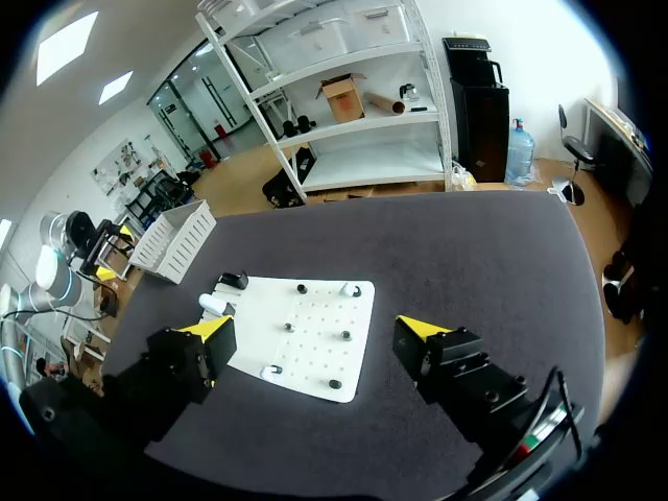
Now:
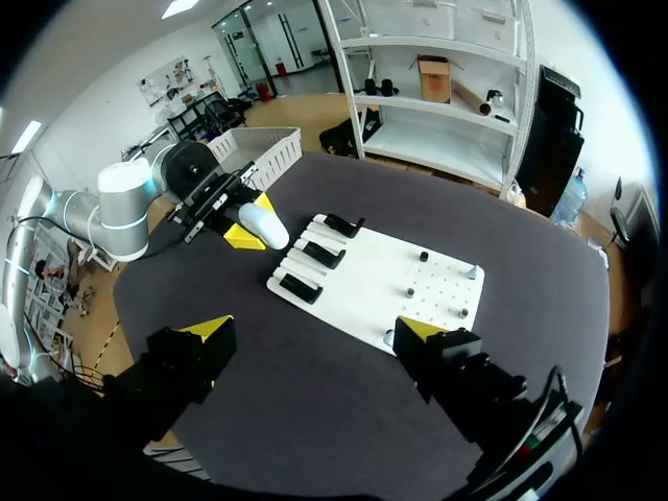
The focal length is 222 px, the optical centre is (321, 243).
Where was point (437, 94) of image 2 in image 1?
[350, 112]
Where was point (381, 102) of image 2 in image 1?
[304, 140]
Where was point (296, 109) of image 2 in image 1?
[241, 167]
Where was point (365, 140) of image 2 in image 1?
[303, 180]
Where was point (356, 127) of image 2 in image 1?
[289, 172]
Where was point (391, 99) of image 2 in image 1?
[311, 133]
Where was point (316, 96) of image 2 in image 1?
[256, 150]
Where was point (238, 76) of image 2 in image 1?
[180, 149]
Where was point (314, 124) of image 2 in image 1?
[258, 179]
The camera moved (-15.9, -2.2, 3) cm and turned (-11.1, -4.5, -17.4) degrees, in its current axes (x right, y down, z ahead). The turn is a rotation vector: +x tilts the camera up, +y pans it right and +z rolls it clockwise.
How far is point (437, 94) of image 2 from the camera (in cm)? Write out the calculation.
Same point in image 1: (350, 112)
Lens distortion: too large to triangulate
Depth ≈ 92.0 cm
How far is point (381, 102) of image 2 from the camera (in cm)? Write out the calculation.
Same point in image 1: (304, 140)
Lens distortion: too large to triangulate
Depth ≈ 114.0 cm
